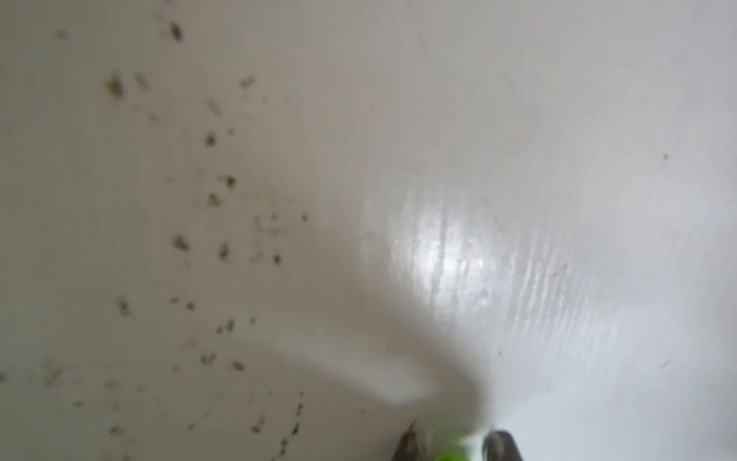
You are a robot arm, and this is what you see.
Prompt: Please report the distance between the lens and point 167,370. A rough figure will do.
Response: Depth: 8 cm.

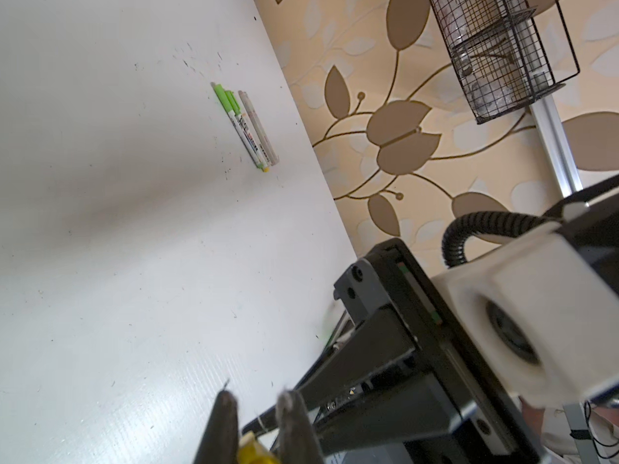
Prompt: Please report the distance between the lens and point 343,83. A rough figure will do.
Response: Depth: 77 cm.

